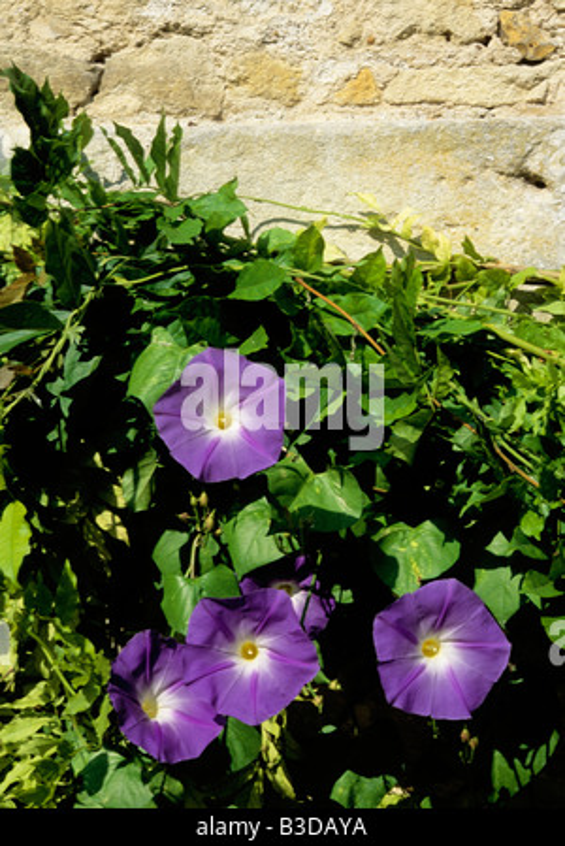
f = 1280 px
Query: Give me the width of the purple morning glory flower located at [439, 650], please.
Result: 0.079 m
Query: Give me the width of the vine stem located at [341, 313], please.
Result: 0.003 m
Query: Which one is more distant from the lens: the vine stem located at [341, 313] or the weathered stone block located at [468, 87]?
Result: the weathered stone block
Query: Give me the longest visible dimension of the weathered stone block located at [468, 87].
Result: 0.127 m
